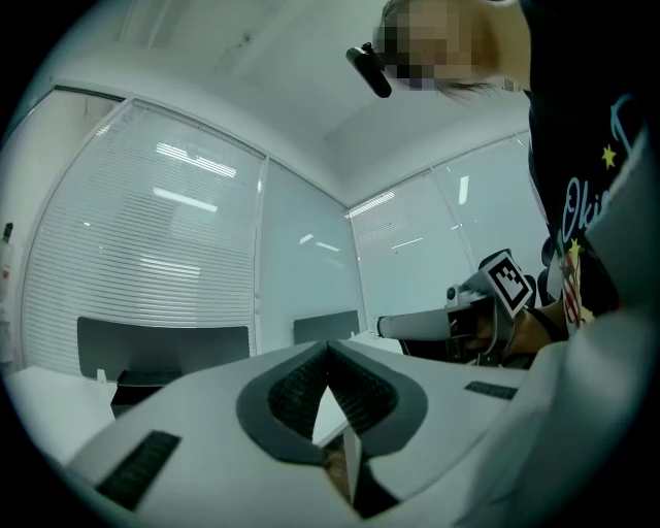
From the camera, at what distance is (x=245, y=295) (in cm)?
79.0

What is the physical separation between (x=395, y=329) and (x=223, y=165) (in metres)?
1.30

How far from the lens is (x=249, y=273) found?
0.84 meters

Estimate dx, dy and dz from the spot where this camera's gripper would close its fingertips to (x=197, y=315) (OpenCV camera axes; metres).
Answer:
(-0.620, 0.200, 0.463)

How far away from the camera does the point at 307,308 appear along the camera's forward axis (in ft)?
3.60

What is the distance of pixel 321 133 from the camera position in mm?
2303

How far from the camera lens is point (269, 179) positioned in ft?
3.79

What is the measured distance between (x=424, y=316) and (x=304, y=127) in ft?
9.15

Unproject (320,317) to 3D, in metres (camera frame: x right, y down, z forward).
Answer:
(-0.068, 0.421, 1.112)

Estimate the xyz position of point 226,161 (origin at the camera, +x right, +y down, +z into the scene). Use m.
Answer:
(-0.737, -0.712, 0.881)

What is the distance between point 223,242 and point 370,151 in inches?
89.18

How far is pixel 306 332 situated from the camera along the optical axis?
0.98 metres

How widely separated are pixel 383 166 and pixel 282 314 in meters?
2.07

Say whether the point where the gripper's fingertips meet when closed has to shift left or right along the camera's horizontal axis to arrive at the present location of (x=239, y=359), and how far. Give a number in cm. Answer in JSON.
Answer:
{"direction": "left", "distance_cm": 44.4}

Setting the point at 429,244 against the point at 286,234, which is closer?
the point at 286,234

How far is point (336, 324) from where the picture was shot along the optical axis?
1227mm

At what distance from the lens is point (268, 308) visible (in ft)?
2.84

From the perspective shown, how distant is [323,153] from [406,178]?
1.30m

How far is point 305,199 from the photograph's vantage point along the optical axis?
144.9 cm

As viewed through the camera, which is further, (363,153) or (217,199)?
(363,153)

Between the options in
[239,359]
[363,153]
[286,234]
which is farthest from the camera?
[363,153]

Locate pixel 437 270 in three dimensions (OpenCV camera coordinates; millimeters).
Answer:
(1032, 97, 1304)

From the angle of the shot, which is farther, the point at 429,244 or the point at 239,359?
the point at 429,244

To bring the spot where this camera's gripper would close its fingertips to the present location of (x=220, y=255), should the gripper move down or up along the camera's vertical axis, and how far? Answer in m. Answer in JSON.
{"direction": "up", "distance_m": 0.082}

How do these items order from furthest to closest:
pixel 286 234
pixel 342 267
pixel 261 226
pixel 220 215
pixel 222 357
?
pixel 342 267, pixel 286 234, pixel 261 226, pixel 220 215, pixel 222 357

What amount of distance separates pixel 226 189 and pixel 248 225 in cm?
28.8

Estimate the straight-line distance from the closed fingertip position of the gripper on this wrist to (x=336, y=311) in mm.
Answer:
1286
